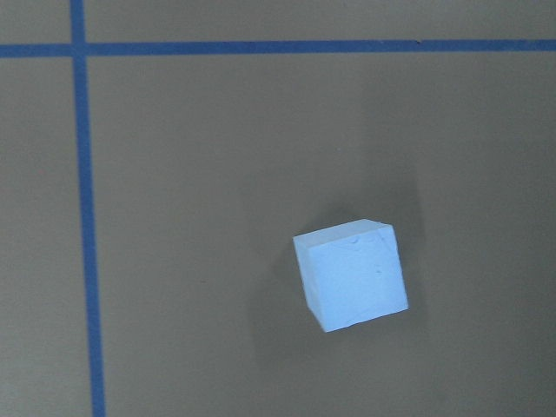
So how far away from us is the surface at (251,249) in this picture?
Around 32.3 cm.
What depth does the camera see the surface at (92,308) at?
Around 30.8 cm.
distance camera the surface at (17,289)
Around 30.0 cm.
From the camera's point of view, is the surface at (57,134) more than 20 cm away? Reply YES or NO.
YES.
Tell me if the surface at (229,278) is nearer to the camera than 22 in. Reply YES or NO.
YES.
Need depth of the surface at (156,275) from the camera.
Around 31.4 cm.
